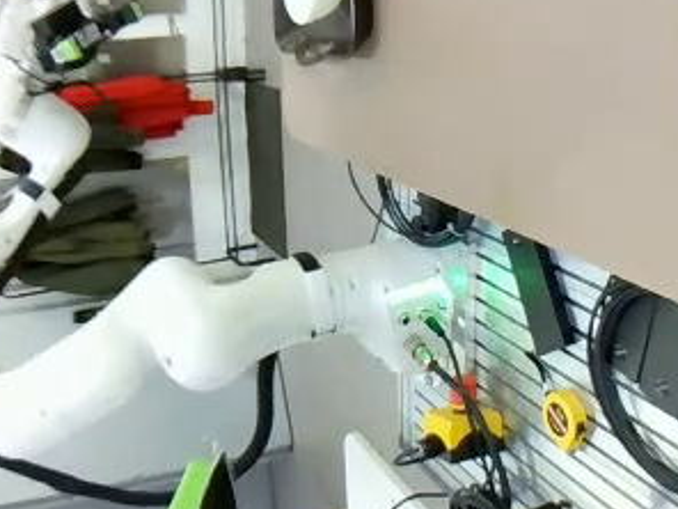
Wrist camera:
Q: What's the distance from my viewpoint to the spot at [601, 306]?
A: Approximately 31 inches
Q: For the spot at [573, 1] and the spot at [422, 267], which is farther from the camera?
A: The spot at [422, 267]
Q: If you measured straight from the spot at [422, 267] to the spot at [198, 10] with a ruler, what would you get?
A: Approximately 137 inches
Q: How much distance separates the camera from the spot at [385, 306]?
A: Approximately 42 inches
Q: closest to cam between the spot at [422, 280] and the spot at [198, 10]?
A: The spot at [422, 280]
